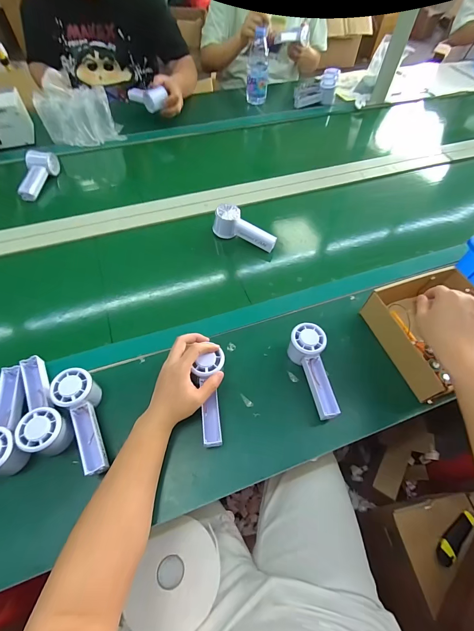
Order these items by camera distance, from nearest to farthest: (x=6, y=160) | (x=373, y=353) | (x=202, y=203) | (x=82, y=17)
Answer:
(x=373, y=353) < (x=202, y=203) < (x=6, y=160) < (x=82, y=17)

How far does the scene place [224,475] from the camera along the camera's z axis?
0.445m

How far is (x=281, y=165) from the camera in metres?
1.432

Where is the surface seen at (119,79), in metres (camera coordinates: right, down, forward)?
(-0.480, -0.964, 1.231)

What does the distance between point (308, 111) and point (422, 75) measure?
835 millimetres

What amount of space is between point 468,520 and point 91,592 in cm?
89.3

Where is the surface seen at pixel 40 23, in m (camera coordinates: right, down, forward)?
(-0.781, -1.163, 1.200)

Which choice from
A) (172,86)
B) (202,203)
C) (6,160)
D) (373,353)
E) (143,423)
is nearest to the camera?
(143,423)

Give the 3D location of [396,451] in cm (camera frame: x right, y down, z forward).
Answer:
(53.8, 45.8, 101.8)

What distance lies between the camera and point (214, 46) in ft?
4.049

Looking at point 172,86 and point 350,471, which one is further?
point 350,471

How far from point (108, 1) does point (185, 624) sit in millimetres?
1725

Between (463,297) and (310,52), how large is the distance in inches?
60.55

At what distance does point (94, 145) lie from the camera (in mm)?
930

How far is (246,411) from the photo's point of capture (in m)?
0.486

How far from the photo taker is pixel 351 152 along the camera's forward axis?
1359 millimetres

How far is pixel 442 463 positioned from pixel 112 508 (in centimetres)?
109.2

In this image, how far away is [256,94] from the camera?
1100 mm

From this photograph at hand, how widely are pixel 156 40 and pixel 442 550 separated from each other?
6.201 feet

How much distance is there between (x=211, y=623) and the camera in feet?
1.425

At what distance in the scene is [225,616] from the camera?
438 millimetres

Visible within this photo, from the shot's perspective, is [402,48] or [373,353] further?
[402,48]

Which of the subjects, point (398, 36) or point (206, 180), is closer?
point (398, 36)
